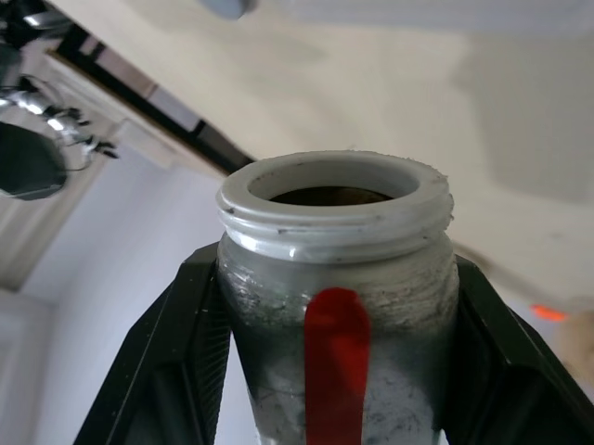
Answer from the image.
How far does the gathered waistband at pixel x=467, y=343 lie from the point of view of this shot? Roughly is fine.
gathered waistband not found
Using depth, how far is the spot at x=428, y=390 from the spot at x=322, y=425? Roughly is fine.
2 cm
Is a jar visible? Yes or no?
yes
